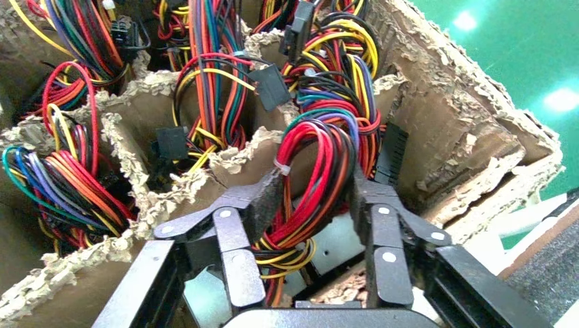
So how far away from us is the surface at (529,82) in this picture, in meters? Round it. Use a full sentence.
The surface at (529,82) lies at roughly 1.4m from the camera.
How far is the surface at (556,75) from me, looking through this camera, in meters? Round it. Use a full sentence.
The surface at (556,75) lies at roughly 1.4m from the camera.
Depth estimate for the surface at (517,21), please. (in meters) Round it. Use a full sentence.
As far as I can tell, the surface at (517,21) is 1.6m from the camera.
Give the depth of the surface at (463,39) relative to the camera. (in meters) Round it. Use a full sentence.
From the viewpoint of this photo, the surface at (463,39) is 1.5m away.
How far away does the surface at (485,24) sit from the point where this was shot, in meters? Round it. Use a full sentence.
Relative to the camera, the surface at (485,24) sits at a depth of 1.5m.
